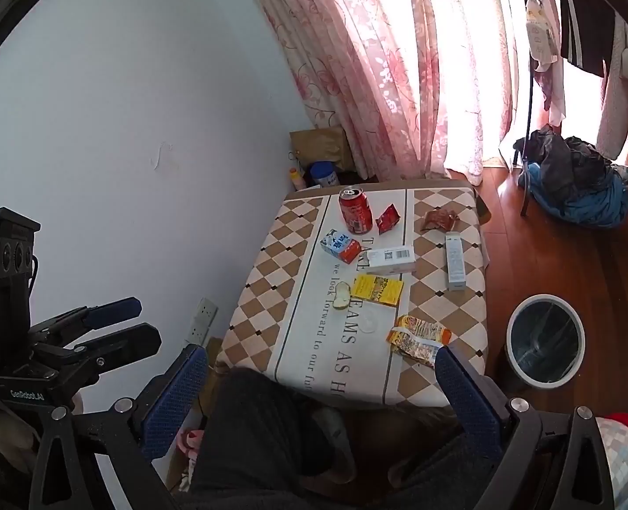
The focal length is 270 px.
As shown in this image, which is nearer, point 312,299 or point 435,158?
point 312,299

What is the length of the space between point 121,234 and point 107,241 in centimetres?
4.9

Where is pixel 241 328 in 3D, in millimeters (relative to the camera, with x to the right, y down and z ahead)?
(-171, 171, 605)

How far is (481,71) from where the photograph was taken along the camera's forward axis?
0.75 meters

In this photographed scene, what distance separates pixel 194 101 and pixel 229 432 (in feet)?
3.31

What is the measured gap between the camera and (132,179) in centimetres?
65.0

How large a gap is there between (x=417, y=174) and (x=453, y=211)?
28.67 inches

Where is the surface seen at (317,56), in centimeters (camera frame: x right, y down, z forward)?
(0.8, -83.8, 92.1)

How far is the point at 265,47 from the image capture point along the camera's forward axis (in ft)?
3.20

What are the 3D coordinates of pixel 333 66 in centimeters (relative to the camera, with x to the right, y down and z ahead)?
(6.6, -70.4, 83.4)

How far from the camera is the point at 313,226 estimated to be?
72.1 cm

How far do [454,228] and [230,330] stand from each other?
574 mm

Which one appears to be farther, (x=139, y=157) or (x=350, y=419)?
(x=350, y=419)

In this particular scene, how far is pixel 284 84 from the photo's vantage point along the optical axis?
113.4 cm

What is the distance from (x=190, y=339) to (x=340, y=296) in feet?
2.01

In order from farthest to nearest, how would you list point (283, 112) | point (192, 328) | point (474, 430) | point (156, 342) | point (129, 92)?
point (283, 112) > point (192, 328) > point (129, 92) > point (156, 342) > point (474, 430)

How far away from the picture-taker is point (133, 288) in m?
0.67

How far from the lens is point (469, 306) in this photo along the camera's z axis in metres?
0.44

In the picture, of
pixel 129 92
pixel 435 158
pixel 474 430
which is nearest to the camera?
pixel 474 430

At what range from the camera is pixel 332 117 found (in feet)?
4.09

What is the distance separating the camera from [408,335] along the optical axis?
17.13 inches

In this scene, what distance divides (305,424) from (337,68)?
1.11 meters

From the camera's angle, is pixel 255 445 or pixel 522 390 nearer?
pixel 255 445
